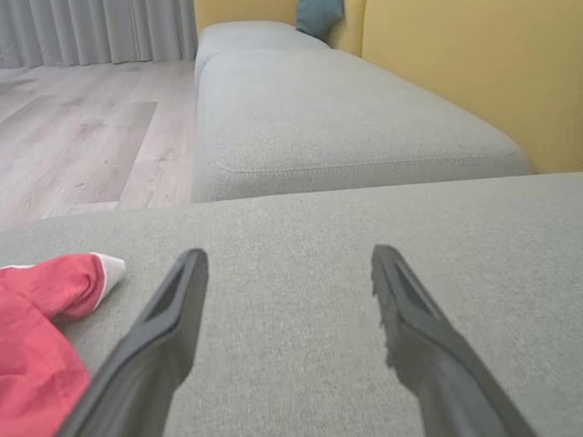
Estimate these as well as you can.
Measured from the camera, is the backrest @ (x=554, y=41) farther than point (x=513, y=184)?
=> Yes.
Report the point-to-point distance between point (x=73, y=27) and the backrest @ (x=554, y=41). [meters] Answer in a sentence.
=> I'd say 3.576 m.
Does point (x=385, y=261) lie farther from the camera than point (x=73, y=27)?
=> No.
